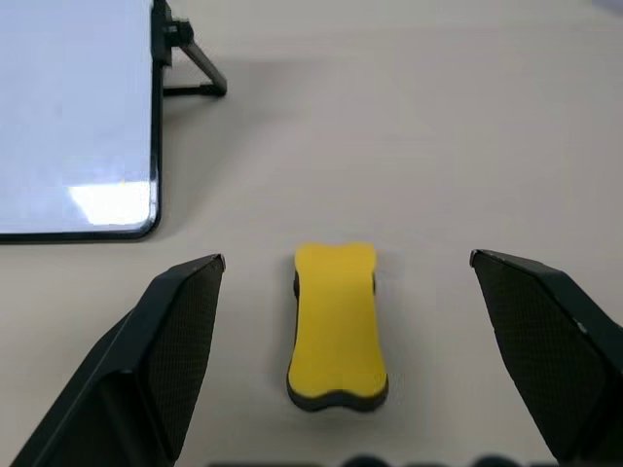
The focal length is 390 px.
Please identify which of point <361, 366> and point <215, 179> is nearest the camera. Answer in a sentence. Looking at point <361, 366> and point <215, 179>, the camera sits closer to point <361, 366>.
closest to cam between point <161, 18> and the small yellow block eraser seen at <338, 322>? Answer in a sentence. Out of point <161, 18> and the small yellow block eraser seen at <338, 322>, closest to the camera is the small yellow block eraser seen at <338, 322>.
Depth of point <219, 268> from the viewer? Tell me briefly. Point <219, 268> appears at a camera distance of 10.1 centimetres.
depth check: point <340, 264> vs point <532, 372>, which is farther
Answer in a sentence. Of point <340, 264> and point <532, 372>, the one sitting further away is point <340, 264>.
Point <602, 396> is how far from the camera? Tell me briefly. Point <602, 396> is at a depth of 6.1 centimetres.
